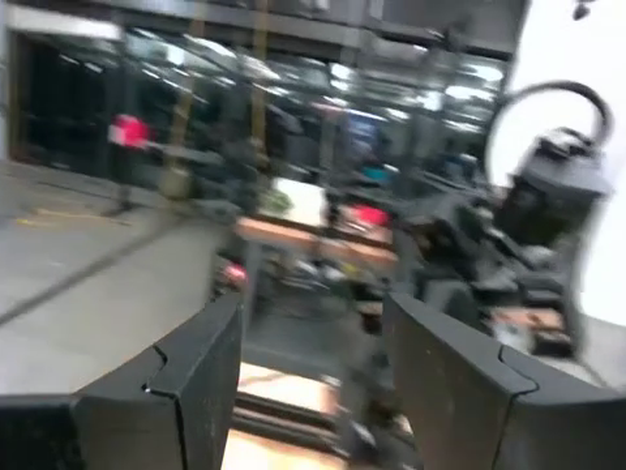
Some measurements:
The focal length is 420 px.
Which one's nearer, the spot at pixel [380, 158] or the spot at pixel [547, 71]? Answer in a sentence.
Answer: Of the spot at pixel [380, 158] and the spot at pixel [547, 71], nearest the camera position is the spot at pixel [380, 158].
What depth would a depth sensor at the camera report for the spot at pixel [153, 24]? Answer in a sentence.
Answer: From where the picture was taken, the spot at pixel [153, 24] is about 488 centimetres away.
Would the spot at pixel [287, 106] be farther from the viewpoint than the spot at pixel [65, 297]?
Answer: yes
